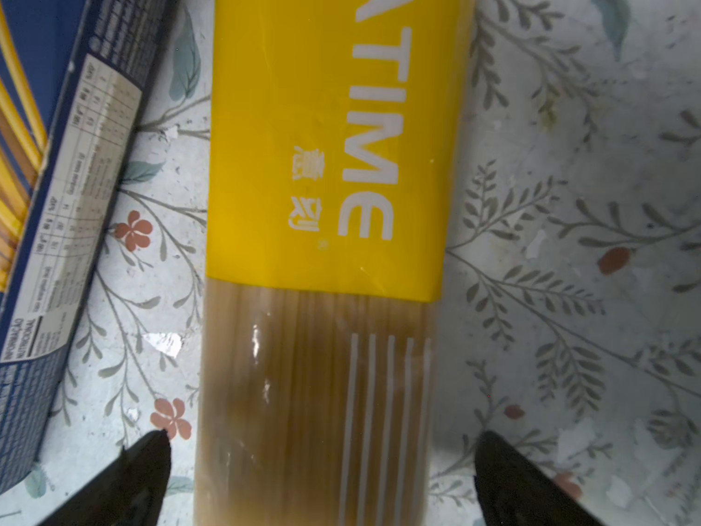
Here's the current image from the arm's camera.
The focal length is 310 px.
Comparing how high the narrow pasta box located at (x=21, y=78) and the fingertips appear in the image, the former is higher.
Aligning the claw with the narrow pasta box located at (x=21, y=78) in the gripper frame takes 8.3 centimeters left and 9.4 centimeters up.
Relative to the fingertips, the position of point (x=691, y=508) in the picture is lower.
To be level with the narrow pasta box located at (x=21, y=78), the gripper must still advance 4.1 centimeters.
